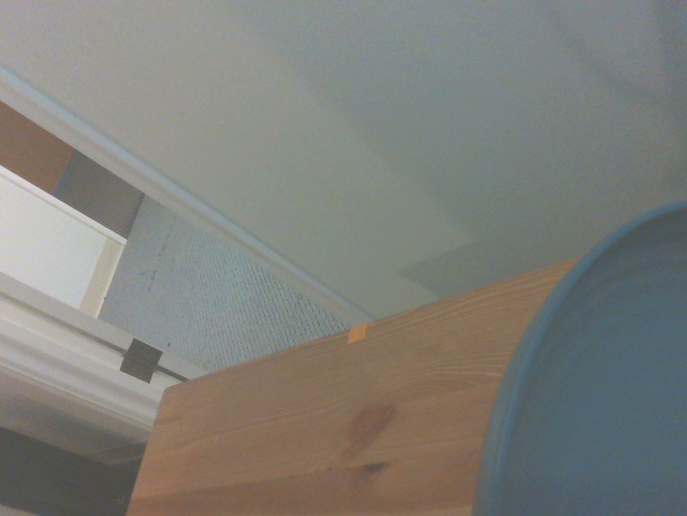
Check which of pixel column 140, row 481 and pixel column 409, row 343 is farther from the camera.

pixel column 140, row 481

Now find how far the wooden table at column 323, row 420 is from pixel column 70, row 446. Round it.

approx. 169 centimetres

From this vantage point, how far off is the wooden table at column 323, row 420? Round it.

approx. 55 centimetres

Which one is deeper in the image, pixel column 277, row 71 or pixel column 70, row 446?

pixel column 70, row 446

